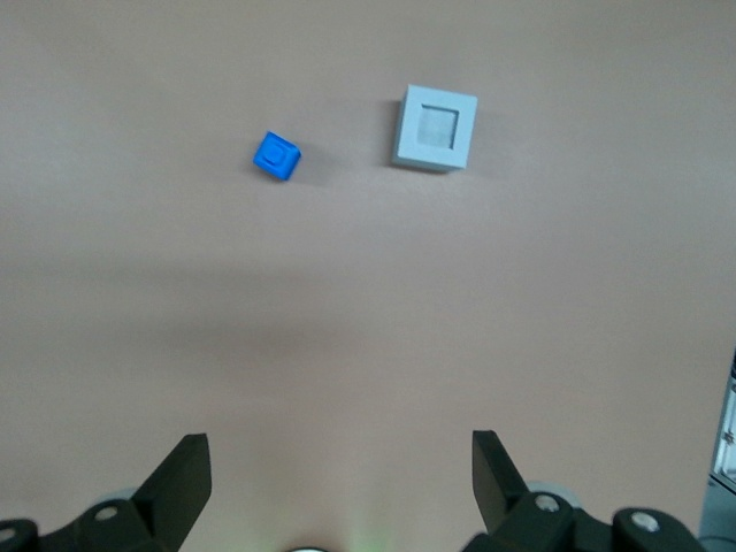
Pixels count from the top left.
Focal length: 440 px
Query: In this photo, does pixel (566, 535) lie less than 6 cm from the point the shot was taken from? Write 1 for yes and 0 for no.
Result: 0
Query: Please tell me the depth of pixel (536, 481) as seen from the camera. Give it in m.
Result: 0.73 m
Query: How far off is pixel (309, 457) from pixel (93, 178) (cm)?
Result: 52 cm
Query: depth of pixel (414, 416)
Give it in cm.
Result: 70 cm
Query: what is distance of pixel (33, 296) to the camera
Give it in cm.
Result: 63 cm
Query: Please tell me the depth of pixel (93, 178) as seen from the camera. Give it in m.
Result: 0.62 m
